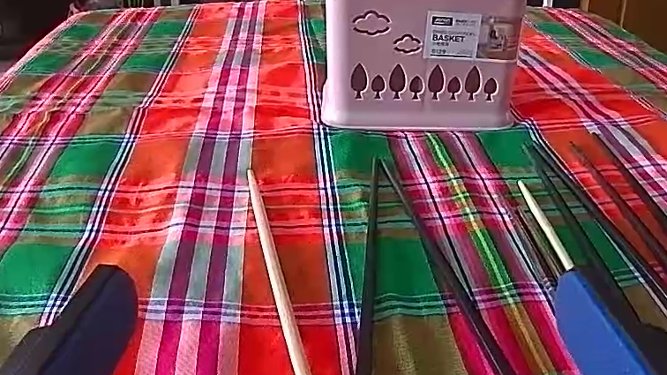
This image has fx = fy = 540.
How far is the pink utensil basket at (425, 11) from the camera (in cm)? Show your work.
True size ≈ 13.8 cm
Edge pixels: (327, 26), (520, 29)
Apparent size = √((520 - 327)² + (29 - 26)²) = 193 px
Depth = focal length × true size / apparent size = 540 × 13.8 / 193 = 38.6 cm
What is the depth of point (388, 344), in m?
0.21
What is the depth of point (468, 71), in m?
0.39
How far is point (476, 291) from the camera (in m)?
0.25
